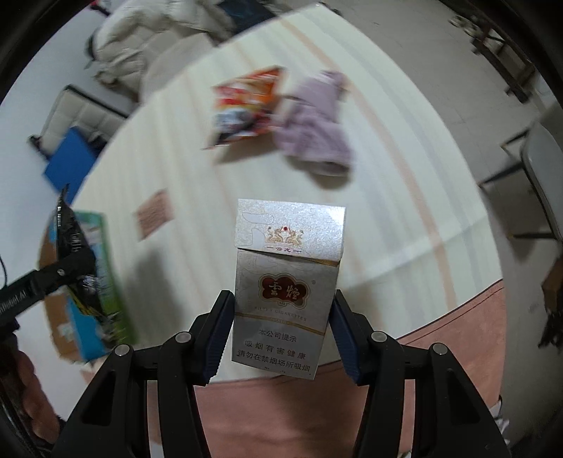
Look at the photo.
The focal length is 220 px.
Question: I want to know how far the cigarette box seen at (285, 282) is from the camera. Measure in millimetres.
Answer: That's 99mm.

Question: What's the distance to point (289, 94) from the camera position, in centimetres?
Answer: I'd say 21.4cm.

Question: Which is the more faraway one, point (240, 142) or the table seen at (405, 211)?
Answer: That would be point (240, 142).

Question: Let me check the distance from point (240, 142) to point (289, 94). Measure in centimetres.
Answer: 8.3cm

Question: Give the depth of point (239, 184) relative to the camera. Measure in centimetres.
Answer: Roughly 23.3cm.

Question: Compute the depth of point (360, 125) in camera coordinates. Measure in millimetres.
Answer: The camera is 195mm from point (360, 125).

